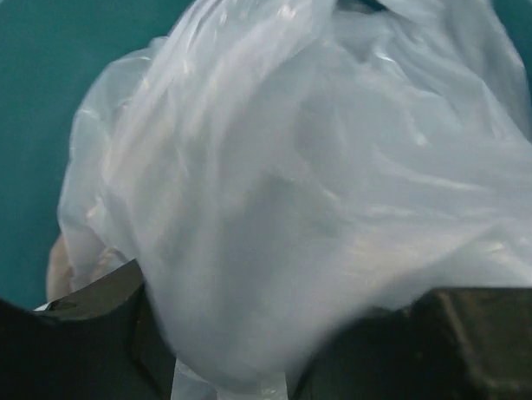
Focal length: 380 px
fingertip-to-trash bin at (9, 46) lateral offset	76mm left
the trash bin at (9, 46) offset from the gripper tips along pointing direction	39mm
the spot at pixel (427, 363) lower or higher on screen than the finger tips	lower
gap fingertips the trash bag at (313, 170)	61mm
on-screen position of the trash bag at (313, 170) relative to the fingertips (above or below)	above
